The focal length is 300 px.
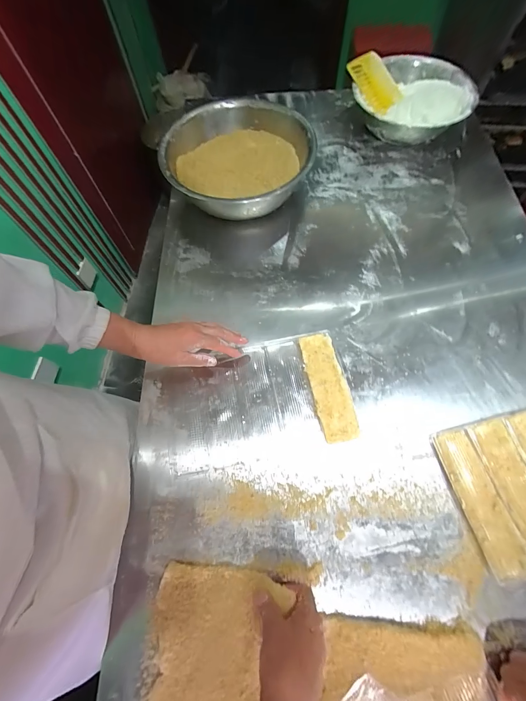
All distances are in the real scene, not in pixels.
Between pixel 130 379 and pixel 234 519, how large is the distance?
1.17m

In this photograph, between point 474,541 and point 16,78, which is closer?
point 474,541

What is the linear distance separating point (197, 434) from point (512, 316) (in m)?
0.62

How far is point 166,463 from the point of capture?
1.529 feet

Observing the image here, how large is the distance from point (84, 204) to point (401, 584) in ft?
4.85

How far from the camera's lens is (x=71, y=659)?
332 millimetres

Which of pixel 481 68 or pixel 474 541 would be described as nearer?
pixel 474 541

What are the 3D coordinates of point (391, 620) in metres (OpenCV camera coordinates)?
(0.166, 0.351, 0.383)

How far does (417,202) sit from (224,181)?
455 millimetres

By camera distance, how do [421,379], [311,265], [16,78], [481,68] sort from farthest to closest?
[481,68] > [16,78] > [311,265] > [421,379]

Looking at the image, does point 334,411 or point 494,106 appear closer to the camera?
point 334,411

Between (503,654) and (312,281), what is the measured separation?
1.980 ft

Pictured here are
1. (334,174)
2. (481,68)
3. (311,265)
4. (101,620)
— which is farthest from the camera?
(481,68)

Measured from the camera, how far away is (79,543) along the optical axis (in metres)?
0.28

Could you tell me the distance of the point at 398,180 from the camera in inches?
27.74

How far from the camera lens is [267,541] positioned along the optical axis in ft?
1.40

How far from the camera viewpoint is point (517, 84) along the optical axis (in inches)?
40.23

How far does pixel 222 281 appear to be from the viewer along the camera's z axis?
61.1cm

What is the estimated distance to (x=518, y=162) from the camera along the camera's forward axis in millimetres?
1314

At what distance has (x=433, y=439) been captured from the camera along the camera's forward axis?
46.7 cm

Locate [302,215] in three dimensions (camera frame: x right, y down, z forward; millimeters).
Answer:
(95, -323, 704)

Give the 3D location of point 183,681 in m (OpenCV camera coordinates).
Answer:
(-0.098, 0.409, 0.364)

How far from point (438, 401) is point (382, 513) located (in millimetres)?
204
